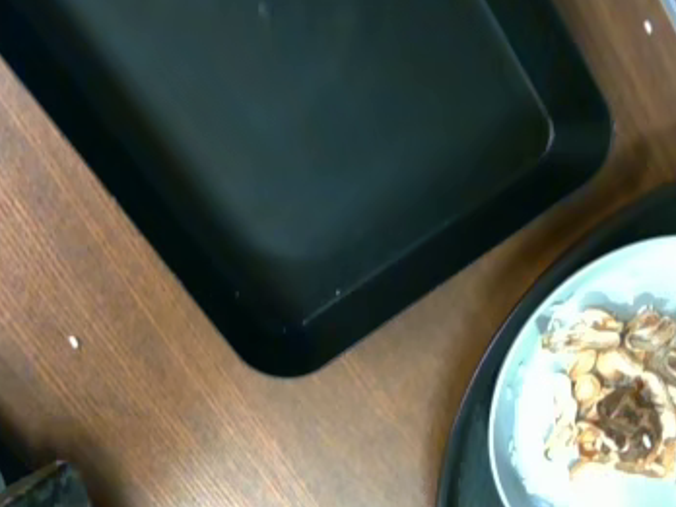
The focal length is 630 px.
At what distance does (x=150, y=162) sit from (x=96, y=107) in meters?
0.031

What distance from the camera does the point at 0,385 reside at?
30.0cm

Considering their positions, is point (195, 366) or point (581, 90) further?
point (195, 366)

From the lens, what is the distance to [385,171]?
0.296m

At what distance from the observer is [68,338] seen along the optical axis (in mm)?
299

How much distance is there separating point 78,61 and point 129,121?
31mm

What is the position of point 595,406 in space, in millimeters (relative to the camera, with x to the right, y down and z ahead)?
(132, 79, 310)

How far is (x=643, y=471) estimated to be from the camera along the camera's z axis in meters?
0.323

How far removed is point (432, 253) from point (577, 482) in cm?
15.3

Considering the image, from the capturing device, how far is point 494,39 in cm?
29.0

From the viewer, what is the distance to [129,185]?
27.9 centimetres

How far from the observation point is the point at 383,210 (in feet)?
0.982

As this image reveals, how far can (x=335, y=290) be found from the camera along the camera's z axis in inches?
11.98

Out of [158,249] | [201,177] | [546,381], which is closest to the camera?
[158,249]

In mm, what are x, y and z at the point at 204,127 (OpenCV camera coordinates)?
(-58, -55, 286)

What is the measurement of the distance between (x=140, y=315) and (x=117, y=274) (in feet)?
0.070

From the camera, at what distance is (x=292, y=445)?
318mm

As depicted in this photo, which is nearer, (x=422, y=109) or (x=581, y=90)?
(x=581, y=90)

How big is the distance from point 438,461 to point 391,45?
0.687ft

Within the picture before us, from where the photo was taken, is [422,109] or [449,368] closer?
[422,109]

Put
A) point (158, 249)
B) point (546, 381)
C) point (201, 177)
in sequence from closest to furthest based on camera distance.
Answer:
point (158, 249)
point (201, 177)
point (546, 381)

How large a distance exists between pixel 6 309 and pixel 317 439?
155 mm

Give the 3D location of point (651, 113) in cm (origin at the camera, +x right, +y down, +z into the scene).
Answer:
(15.8, -7.0, 30.4)
